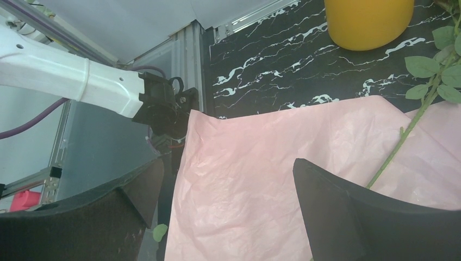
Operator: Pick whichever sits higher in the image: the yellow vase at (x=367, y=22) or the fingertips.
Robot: the yellow vase at (x=367, y=22)
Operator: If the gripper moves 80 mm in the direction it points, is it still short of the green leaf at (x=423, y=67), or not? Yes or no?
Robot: yes
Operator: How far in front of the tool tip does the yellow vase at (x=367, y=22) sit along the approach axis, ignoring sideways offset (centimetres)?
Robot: about 25.0 cm
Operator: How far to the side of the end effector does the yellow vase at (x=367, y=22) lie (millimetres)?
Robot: right by 199 mm
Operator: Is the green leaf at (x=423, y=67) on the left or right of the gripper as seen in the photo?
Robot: right
